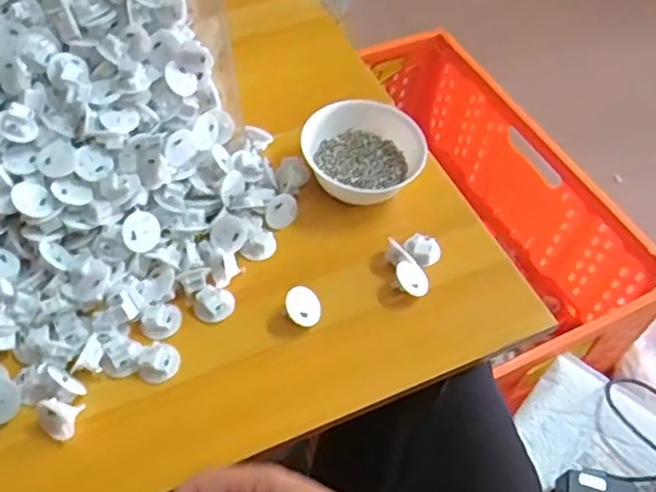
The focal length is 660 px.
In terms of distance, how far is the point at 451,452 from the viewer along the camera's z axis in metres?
0.53

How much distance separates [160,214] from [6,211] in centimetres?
12.2

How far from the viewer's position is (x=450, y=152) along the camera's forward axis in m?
1.22

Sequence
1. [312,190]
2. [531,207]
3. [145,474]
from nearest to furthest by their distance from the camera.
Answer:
[145,474]
[312,190]
[531,207]

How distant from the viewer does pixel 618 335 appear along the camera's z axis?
2.844 ft

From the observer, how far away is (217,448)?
504mm

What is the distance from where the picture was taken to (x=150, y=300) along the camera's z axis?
53.4 centimetres

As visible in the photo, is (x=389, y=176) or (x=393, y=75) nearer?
(x=389, y=176)

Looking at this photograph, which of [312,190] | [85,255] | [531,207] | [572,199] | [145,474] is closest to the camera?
[145,474]

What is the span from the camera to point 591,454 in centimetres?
72.1

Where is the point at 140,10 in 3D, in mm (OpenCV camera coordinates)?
(-166, -209, 586)

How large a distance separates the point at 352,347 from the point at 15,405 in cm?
26.0

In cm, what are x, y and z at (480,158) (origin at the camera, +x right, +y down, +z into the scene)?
(26.5, -15.1, 114.7)

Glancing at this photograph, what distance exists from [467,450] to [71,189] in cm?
38.9

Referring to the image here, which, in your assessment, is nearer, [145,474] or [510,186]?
[145,474]

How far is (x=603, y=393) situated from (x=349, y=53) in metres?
0.48

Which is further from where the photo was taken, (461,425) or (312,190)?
(312,190)

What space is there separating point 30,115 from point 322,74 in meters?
0.32

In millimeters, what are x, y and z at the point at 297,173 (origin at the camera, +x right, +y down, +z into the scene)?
(-29, -68, 621)

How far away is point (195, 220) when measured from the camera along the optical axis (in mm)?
567

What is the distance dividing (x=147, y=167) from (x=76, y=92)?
0.275 ft

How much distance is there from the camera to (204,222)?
57.2cm

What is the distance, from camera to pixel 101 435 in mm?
489
